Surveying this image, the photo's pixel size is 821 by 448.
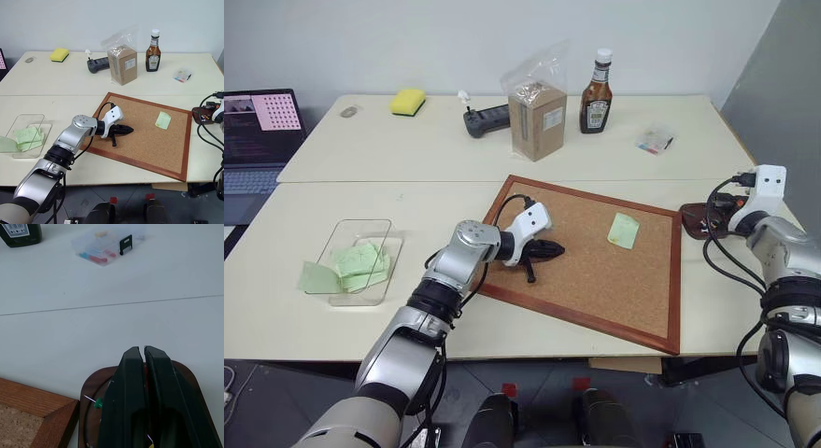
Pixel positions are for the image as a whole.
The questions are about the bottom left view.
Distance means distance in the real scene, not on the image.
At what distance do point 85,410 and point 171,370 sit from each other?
9.2 cm

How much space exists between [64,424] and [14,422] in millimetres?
40

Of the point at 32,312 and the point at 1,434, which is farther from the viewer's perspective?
the point at 32,312

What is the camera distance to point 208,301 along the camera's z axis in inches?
8.46

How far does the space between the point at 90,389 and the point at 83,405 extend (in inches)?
0.54

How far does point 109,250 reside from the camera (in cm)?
29.0

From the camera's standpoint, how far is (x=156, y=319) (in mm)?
207

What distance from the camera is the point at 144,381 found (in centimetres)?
6.6

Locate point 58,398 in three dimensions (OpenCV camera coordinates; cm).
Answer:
(-4.2, 4.9, 14.7)

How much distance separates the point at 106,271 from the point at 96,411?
0.21 metres

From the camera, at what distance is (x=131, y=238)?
30.3 centimetres

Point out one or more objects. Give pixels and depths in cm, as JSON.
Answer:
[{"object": "tray", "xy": [188, 385], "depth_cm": 6.6}]

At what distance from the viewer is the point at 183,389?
0.06 m

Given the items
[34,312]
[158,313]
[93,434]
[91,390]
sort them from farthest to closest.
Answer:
[34,312] → [158,313] → [91,390] → [93,434]

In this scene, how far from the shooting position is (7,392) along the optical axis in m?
0.16

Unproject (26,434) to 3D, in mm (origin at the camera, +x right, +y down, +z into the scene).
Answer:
(-61, 71, 134)

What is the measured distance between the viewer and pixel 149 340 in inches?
7.42

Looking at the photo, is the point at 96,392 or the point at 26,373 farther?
the point at 26,373
